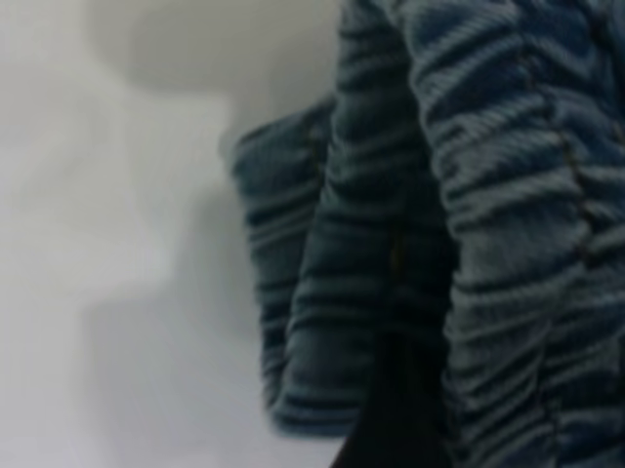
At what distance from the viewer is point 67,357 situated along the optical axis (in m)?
0.18

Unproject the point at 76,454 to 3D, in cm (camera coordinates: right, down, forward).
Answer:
(-7.6, 6.8, 19.0)

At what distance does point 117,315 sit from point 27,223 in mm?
37

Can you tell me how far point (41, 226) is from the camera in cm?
17.4

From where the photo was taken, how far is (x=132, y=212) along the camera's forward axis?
176 mm

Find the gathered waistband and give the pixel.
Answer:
(508,224)

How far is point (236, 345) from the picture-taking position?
0.19m

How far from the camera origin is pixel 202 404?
0.629 ft

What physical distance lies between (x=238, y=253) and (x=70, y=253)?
49mm

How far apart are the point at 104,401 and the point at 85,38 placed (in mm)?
108

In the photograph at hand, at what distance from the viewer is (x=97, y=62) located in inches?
6.54

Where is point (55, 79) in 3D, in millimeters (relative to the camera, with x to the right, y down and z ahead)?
(-72, -45, 166)

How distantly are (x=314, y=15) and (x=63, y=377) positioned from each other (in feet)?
0.43

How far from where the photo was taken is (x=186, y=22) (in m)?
0.17

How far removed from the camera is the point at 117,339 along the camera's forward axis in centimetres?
18.4
